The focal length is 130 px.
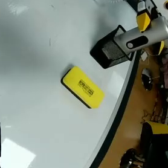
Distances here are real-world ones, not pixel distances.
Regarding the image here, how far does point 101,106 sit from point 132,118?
146.2cm

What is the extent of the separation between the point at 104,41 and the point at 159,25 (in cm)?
15.9

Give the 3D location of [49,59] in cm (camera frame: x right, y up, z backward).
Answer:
(-8.2, 5.9, -28.9)

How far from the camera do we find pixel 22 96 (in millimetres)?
243

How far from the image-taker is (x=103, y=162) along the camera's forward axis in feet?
4.10

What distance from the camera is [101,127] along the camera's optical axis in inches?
13.24

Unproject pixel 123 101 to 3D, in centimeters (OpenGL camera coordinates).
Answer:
(12.9, -5.8, -40.1)

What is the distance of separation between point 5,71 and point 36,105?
0.321 feet

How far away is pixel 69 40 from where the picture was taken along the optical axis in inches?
12.86

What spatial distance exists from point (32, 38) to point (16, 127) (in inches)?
8.19

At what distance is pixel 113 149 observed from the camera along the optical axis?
4.445 ft

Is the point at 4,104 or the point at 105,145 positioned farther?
the point at 105,145

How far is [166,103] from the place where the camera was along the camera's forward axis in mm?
2088

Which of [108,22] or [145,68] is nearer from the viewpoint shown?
[108,22]

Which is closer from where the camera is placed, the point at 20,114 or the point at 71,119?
the point at 20,114

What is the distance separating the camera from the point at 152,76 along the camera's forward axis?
2.09 metres

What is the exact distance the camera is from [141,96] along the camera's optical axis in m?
1.80

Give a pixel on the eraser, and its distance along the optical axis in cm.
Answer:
(82,87), 29.9 cm
